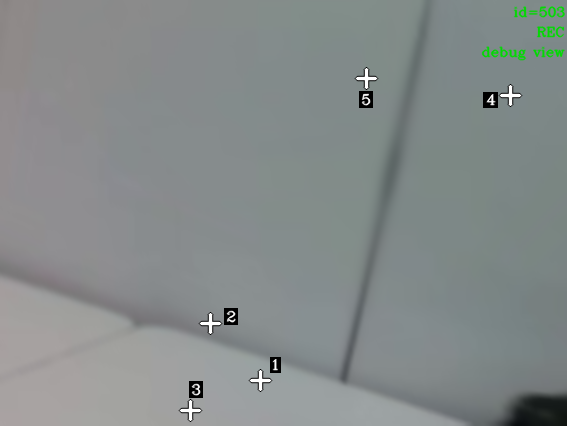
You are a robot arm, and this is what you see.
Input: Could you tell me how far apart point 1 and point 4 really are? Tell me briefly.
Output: Somewhere around 304 mm.
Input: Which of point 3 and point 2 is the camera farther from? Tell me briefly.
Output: I think point 2.
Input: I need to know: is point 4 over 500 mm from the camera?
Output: yes
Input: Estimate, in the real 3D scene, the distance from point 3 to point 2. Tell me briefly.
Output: Looks like 182 mm.
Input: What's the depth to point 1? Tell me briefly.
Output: Roughly 820 mm.
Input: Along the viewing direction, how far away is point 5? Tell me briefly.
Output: Point 5 sits about 835 mm away.
